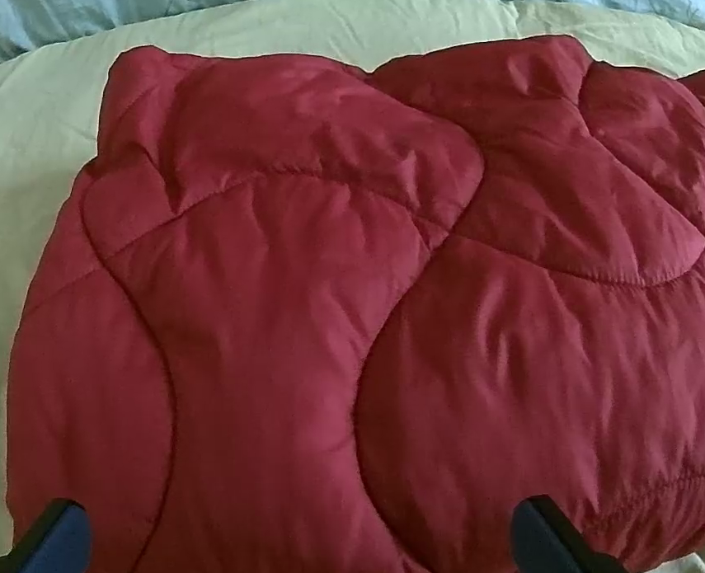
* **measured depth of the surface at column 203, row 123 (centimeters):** 26
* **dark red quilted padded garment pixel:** column 419, row 327
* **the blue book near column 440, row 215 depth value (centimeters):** no blue book visible
